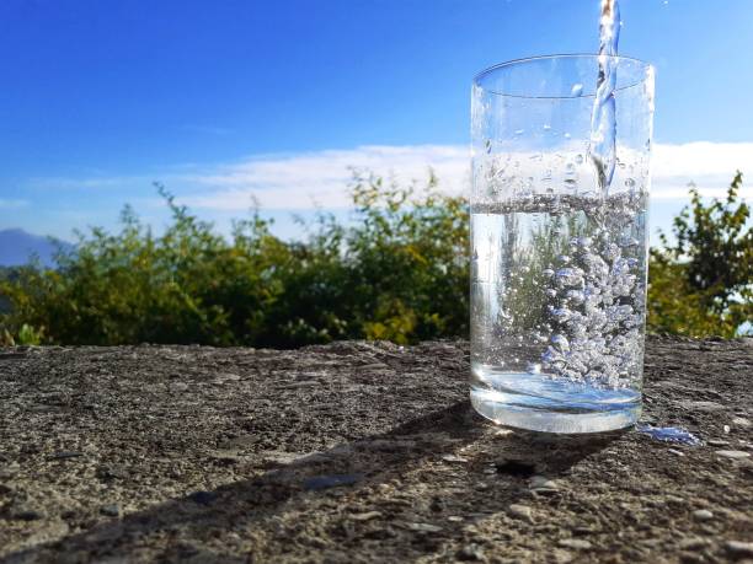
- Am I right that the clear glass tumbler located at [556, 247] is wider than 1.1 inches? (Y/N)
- Y
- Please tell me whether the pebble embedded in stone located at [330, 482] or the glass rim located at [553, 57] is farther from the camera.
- the glass rim
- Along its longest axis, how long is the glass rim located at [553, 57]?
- 2.6 inches
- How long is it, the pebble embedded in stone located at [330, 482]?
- 0.7 inches
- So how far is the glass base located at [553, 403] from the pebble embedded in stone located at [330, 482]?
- 3.5 inches
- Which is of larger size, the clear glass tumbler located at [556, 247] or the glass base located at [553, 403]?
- the clear glass tumbler
